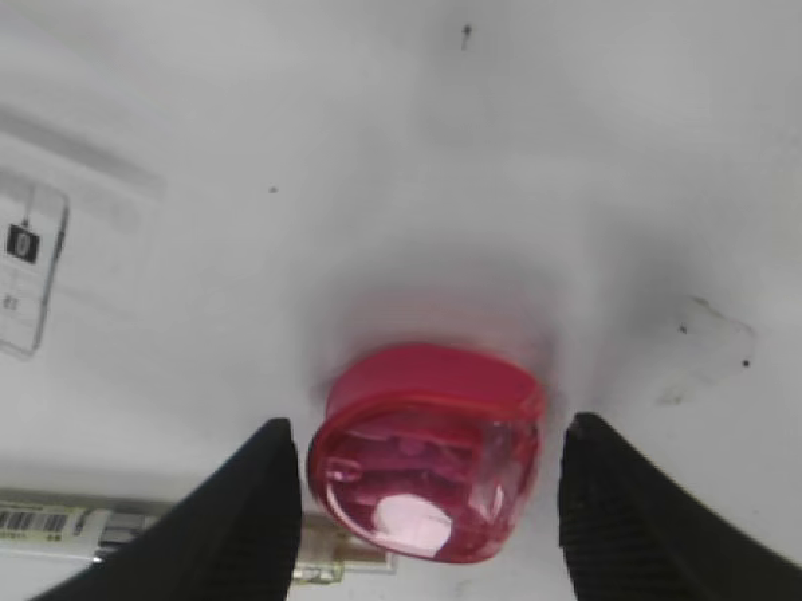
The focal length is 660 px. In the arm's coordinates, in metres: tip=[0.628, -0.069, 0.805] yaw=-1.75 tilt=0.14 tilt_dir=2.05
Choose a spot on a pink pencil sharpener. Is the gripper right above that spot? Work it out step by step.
Pink pencil sharpener: at (427, 455)
Spot straight below the gripper: (425, 434)
Error right in the image ≈ 0.001 m
Error up in the image ≈ 0.000 m
Image right, in the arm's axes = (cos(yaw), sin(yaw)) = (cos(-1.75), sin(-1.75)) = (-0.178, -0.984)
Image up, in the arm's axes = (-sin(yaw), cos(yaw)) = (0.984, -0.178)
Move = error right × image right + error up × image up = 0.001 × (-0.178, -0.984) + 0.000 × (0.984, -0.178) = (0.000, -0.001) m
New position = tip + move = (0.628, -0.069) + (0.000, -0.001) = (0.628, -0.070) m
Length of the move = √(0.000² + (-0.001)²) = 0.001 m
Lined up (within 0.02 m)? 0.001 < 0.02, so yes
